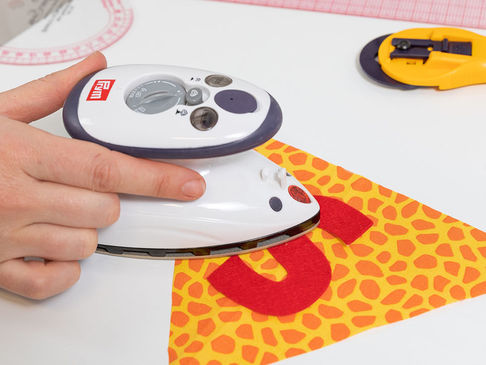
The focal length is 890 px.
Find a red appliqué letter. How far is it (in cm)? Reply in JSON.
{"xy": [294, 265], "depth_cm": 42.3}
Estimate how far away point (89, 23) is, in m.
0.595
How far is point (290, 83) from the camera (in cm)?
53.4
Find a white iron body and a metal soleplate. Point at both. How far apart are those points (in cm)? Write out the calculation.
White iron body: pixel (195, 146), depth ≈ 39.6 cm
Metal soleplate: pixel (217, 249), depth ≈ 42.5 cm
Offset in the image plane ≈ 5.0 cm
Depth offset = 42.5 − 39.6 = 2.9 cm
Total distance = √(offset in the image plane² + depth offset²) = √(5.0² + 2.9²) = 5.8 cm
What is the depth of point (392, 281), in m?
0.414
